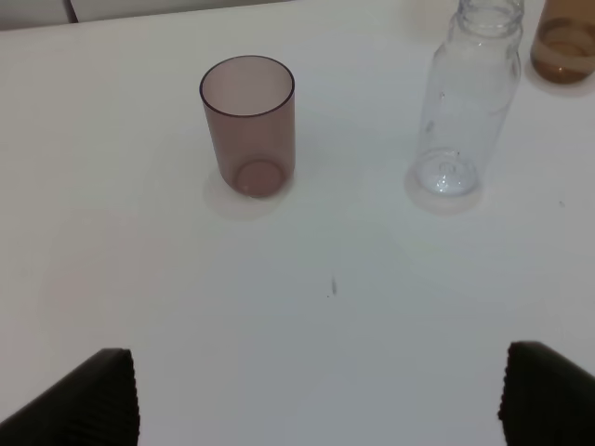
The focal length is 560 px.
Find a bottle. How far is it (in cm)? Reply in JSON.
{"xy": [562, 51], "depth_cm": 50.0}
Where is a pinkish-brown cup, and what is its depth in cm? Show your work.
Pixel: (246, 92)
Edge pixels: (247, 56), (247, 194)
Apparent size = 194 - 56 = 138 px
Physical size ≈ 10.4 cm
Depth = focal length · physical size / apparent size = 560 · 10.4 / 138 = 42.2 cm
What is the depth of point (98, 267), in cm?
40.9
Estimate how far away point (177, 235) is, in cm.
42.5
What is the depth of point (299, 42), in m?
0.585
